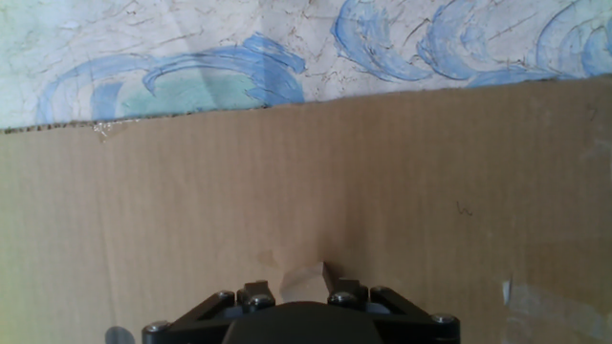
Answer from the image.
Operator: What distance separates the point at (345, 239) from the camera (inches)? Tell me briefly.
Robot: I'd say 11.6 inches.
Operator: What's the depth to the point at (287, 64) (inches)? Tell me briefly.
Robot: Roughly 11.5 inches from the viewpoint.
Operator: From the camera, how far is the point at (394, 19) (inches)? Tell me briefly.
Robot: Close to 11.3 inches.
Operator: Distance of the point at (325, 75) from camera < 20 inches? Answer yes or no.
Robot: Yes.
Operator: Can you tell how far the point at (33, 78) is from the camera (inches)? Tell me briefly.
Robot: 11.9 inches or so.
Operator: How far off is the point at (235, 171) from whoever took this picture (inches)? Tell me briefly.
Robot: 11.7 inches, roughly.
